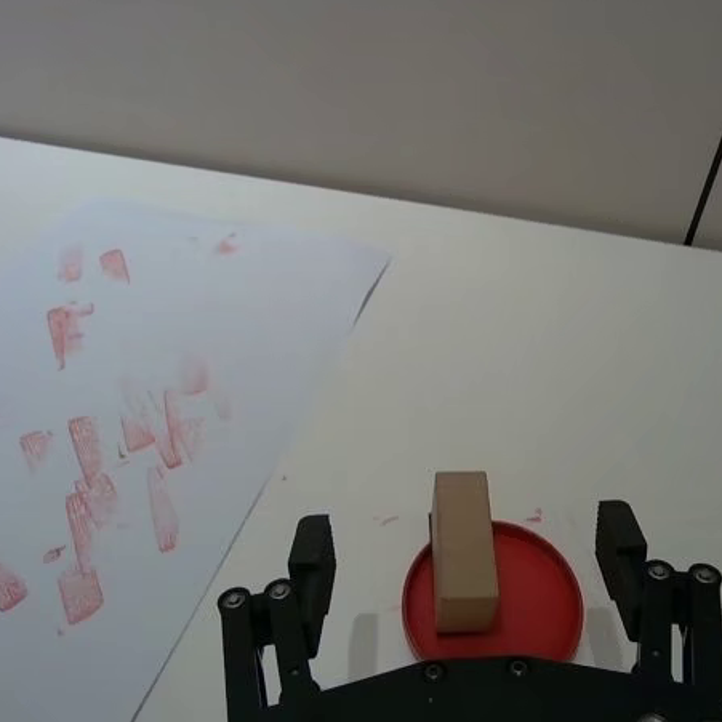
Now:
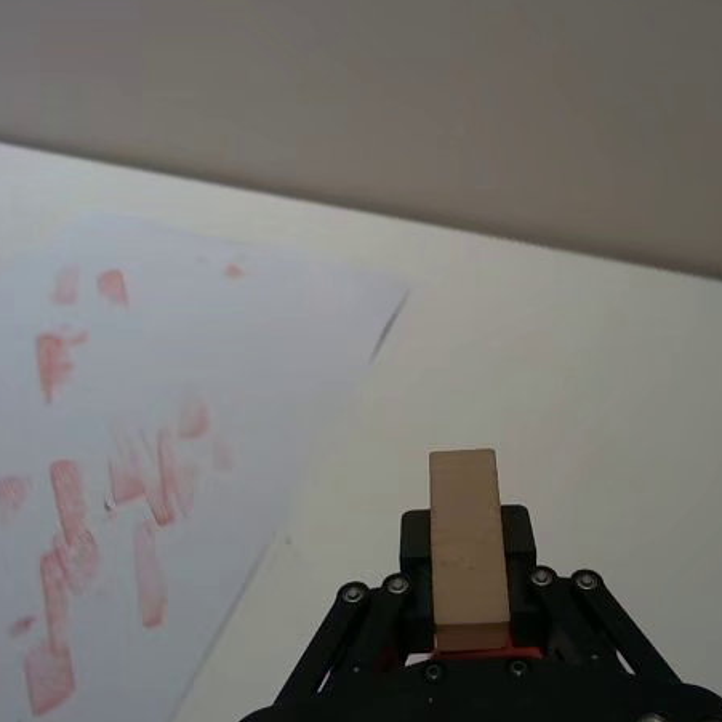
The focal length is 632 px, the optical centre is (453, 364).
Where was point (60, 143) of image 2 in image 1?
[55, 137]
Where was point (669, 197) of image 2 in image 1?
[624, 169]
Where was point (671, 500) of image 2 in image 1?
[625, 435]
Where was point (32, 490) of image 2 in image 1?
[54, 442]
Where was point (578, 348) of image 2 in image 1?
[542, 307]
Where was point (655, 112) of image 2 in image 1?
[607, 91]
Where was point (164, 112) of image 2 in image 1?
[153, 105]
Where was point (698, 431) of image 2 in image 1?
[650, 376]
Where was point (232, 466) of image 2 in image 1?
[232, 417]
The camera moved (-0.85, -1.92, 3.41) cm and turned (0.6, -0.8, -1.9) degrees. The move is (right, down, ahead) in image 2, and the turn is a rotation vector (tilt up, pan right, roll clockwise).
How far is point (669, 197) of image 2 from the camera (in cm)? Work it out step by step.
Match in image 1: (624, 169)
Lens distortion: small
With the camera's turn undone = (624, 169) rotated by (-0.6, 0.8, 1.9) degrees = (639, 181)
Parallax in x = 639 - 669 = -30 px
Pixels from centre = 639 - 453 = 186 px
Depth = (focal length * move right - pixels from centre * move ahead) / parallax = (632 * (-0.85) - 186 * 3.41) / (-30) = (-537.2 - 634.26) / (-30) = -1171.46 / (-30) = 39.0 cm
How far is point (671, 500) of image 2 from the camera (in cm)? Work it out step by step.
Match in image 1: (625, 435)
Lens distortion: small
With the camera's turn undone = (625, 435) rotated by (-0.6, 0.8, 1.9) degrees = (632, 448)
Parallax in y = 448 - 500 = -52 px
Pixels from centre = 448 - 364 = 84 px
Depth = (focal length * move down - pixels from centre * move ahead) / parallax = (632 * (-1.92) - 84 * 3.41) / (-52) = (-1213.44 - 286.44) / (-52) = -1499.88 / (-52) = 28.8 cm
